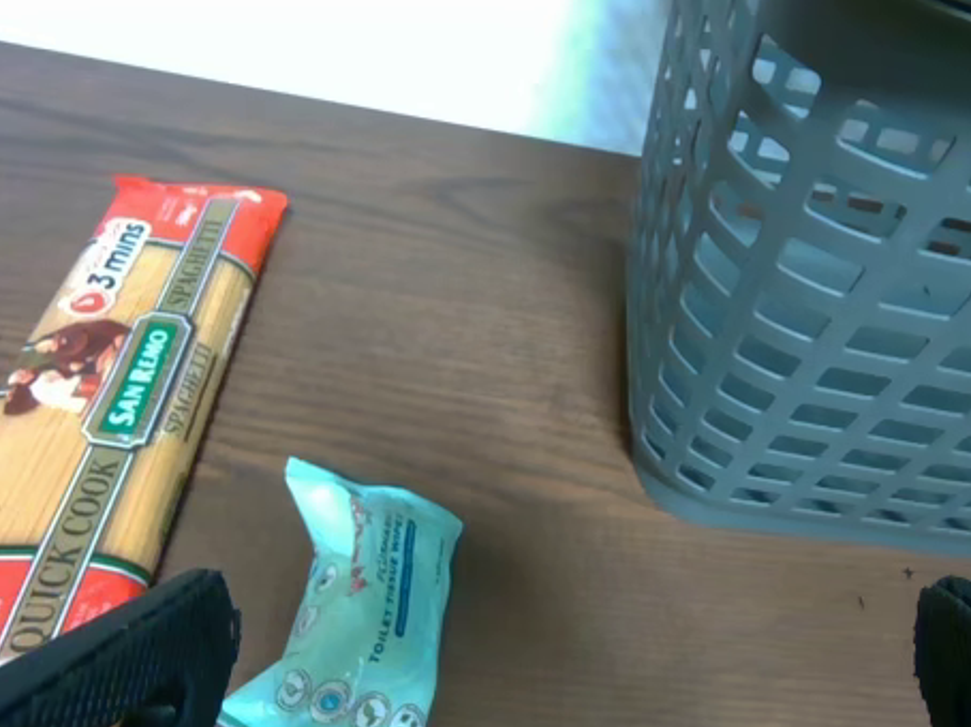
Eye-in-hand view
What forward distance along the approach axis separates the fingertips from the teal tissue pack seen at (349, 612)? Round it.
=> 11 centimeters.
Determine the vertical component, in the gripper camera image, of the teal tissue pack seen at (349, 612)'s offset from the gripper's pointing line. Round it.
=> Down by 12 centimeters.
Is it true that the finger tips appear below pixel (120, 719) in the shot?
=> No.
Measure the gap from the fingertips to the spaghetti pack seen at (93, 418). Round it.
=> 29 centimeters.
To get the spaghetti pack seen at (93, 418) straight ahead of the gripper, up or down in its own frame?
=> Down.
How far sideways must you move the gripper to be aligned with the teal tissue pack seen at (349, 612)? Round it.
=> Left by 8 centimeters.
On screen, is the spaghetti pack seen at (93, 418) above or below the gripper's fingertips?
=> Above.
